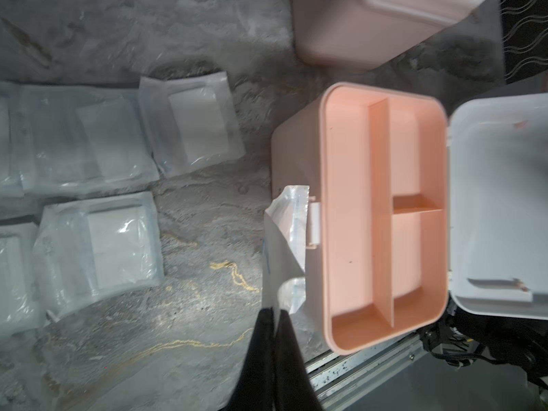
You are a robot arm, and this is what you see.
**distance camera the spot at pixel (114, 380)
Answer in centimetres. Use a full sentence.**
The estimated depth of the spot at pixel (114, 380) from the camera is 25.5cm.

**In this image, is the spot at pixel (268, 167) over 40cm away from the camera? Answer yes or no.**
no

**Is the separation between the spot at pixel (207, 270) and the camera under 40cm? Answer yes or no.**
yes

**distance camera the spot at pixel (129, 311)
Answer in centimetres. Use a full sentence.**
The range from the camera to the spot at pixel (129, 311) is 25.6cm.

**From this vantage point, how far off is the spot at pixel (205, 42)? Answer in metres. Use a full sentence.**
The distance between the lens and the spot at pixel (205, 42) is 0.268m.

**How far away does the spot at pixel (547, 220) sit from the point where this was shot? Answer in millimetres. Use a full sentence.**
The spot at pixel (547, 220) sits 240mm from the camera.

